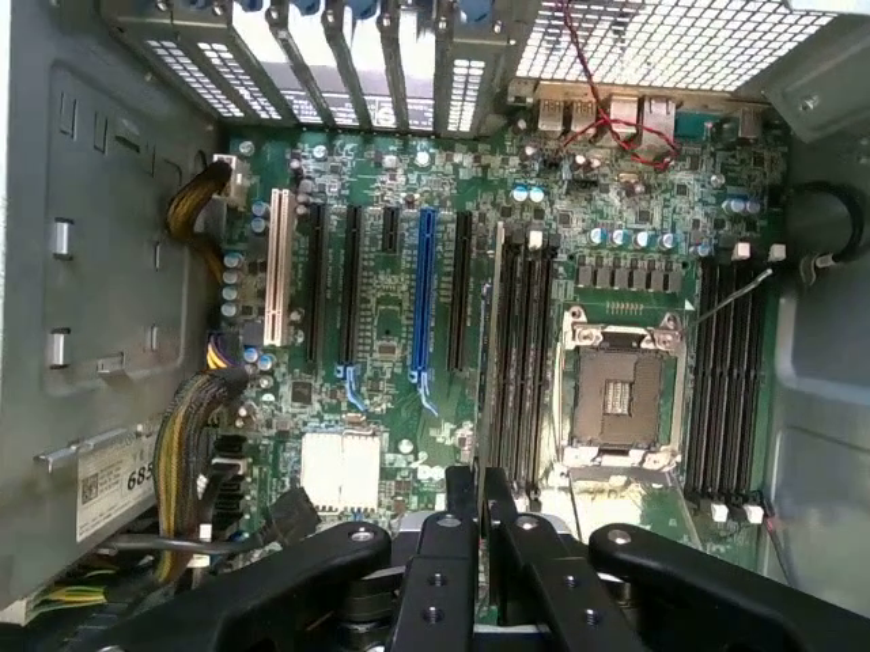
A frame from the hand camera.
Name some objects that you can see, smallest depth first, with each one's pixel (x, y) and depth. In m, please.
- black yellow cable bundle: [180, 448]; 0.227 m
- black yellow cable bundle: [185, 207]; 0.237 m
- black cable: [257, 541]; 0.248 m
- black yellow cable bundle: [216, 359]; 0.273 m
- black memory slot: [318, 213]; 0.298 m
- black memory slot: [352, 237]; 0.298 m
- black memory slot: [390, 215]; 0.299 m
- black memory slot: [462, 246]; 0.299 m
- blue expansion slot: [423, 310]; 0.301 m
- black expansion slot: [524, 310]; 0.306 m
- green motherboard: [371, 277]; 0.309 m
- black memory slot: [759, 299]; 0.310 m
- black memory slot: [698, 438]; 0.311 m

